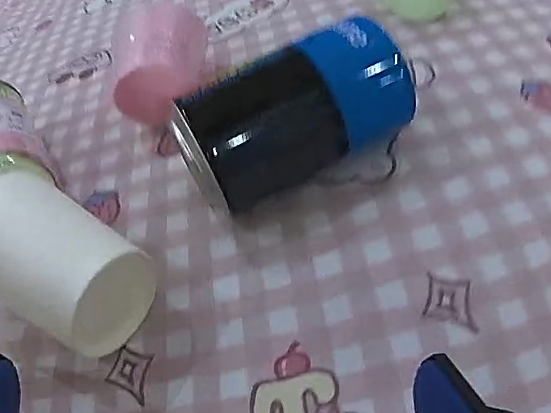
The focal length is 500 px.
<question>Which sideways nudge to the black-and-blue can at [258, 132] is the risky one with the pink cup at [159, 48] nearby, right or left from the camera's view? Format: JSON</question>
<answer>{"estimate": "left"}</answer>
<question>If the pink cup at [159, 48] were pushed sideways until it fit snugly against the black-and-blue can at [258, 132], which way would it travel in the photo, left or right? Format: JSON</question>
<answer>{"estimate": "right"}</answer>
